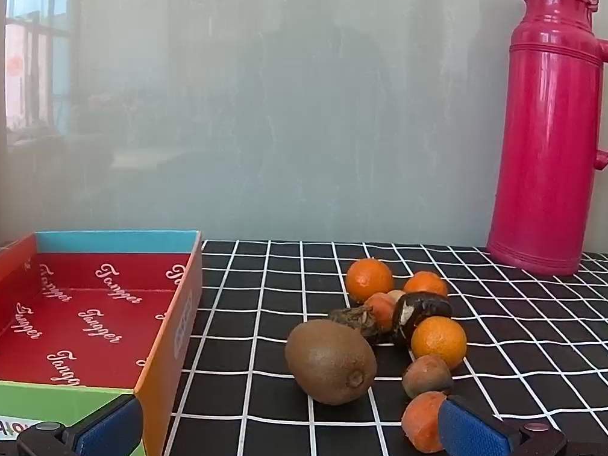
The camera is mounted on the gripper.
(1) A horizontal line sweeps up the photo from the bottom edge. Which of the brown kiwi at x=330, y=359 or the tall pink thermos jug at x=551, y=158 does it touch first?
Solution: the brown kiwi
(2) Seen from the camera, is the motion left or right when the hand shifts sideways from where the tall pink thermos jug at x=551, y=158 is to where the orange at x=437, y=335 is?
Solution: left
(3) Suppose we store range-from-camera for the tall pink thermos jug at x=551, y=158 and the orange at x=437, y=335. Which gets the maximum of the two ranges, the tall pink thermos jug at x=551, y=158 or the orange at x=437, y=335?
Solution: the tall pink thermos jug
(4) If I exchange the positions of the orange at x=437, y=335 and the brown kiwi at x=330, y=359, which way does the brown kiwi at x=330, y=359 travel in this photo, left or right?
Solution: right
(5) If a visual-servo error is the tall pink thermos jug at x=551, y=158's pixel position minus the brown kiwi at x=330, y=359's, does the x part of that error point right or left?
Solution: right
